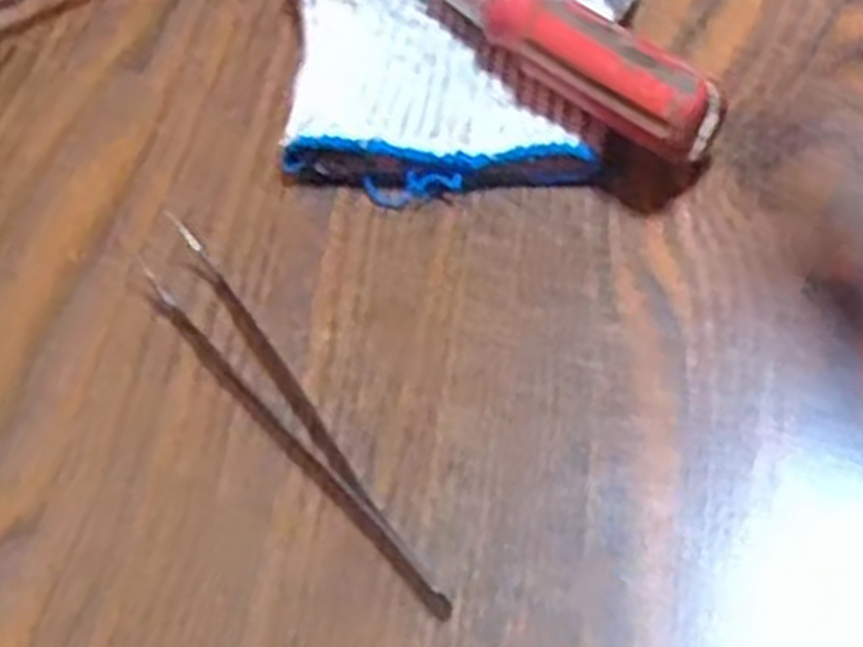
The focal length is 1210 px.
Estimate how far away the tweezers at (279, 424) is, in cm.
27.9
